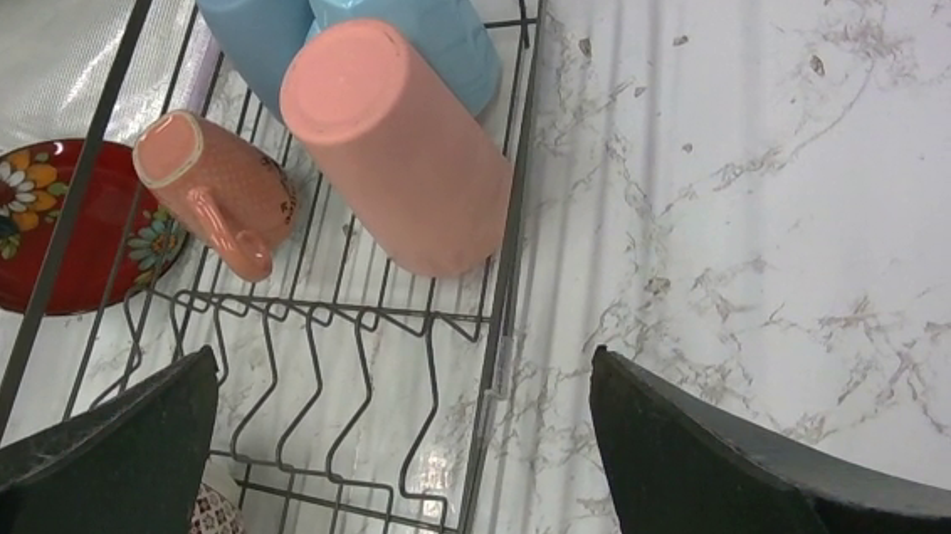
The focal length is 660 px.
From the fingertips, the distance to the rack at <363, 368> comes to 0.249 m.
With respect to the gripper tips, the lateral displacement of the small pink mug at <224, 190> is 0.098 m left.
